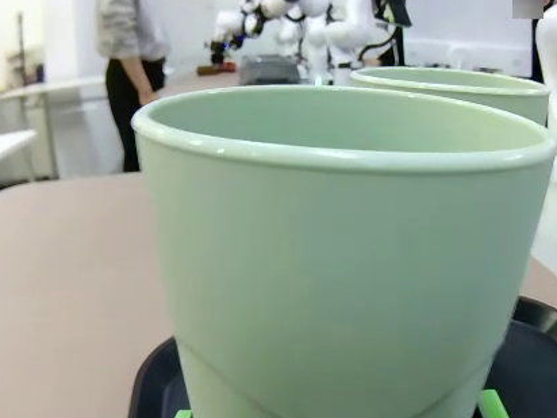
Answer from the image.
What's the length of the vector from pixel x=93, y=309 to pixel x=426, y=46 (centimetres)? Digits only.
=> 202.1
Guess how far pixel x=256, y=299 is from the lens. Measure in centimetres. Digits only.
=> 6.7
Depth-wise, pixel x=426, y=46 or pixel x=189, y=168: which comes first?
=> pixel x=189, y=168
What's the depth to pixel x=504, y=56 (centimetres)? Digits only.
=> 182.0
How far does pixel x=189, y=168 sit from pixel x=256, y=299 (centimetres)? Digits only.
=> 2.0
